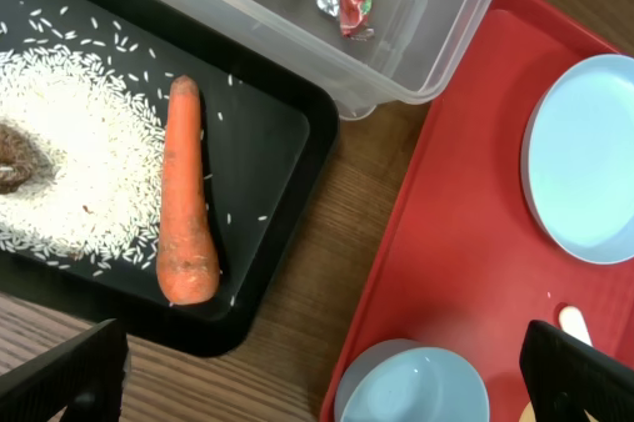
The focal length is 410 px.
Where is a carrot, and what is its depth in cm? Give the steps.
Location: (186, 270)
Edges: (187, 78), (187, 304)
Size in pixels = 304 - 78 = 226 px
Real size ≈ 14.5 cm
Depth = focal length * real size / size in pixels = 410 * 14.5 / 226 = 26.3 cm
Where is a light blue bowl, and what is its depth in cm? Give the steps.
Location: (409, 382)
Edges: (342, 380), (482, 380)
Size in pixels = 482 - 342 = 140 px
Real size ≈ 10.4 cm
Depth = focal length * real size / size in pixels = 410 * 10.4 / 140 = 30.5 cm
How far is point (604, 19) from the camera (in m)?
0.374
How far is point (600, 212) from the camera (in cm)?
37.9
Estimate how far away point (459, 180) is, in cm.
33.8
